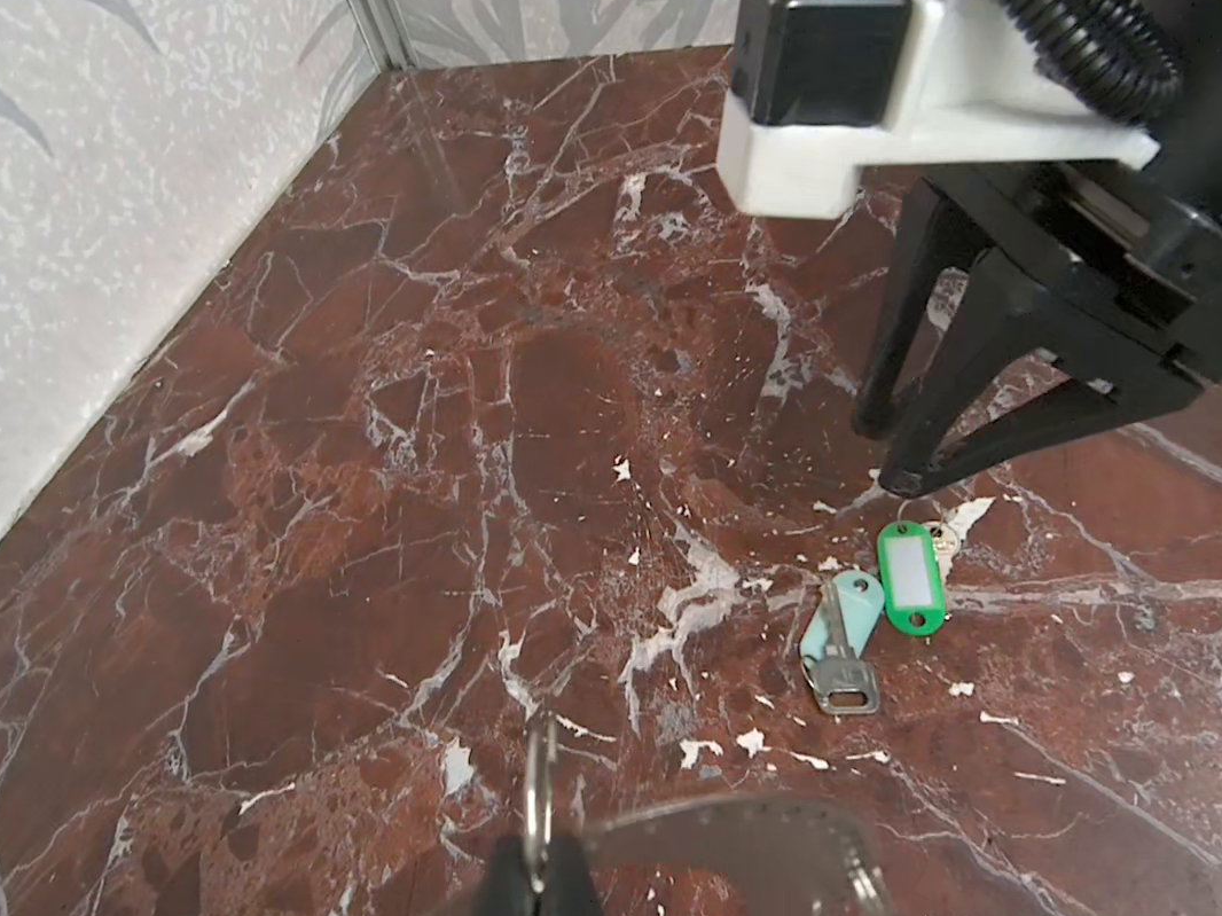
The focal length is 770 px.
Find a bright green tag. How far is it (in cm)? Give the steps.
Location: (913, 574)
Opposite edges: (902, 520), (921, 638)
Size in the image = sqrt((921 - 902)^2 + (638 - 520)^2) = 120 px
Actual size ≈ 4.8 cm
Depth = focal length * actual size / size in the image = 770 * 4.8 / 120 = 30.8 cm
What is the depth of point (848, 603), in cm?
32.6
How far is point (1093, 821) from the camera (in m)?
0.261
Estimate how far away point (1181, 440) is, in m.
0.331
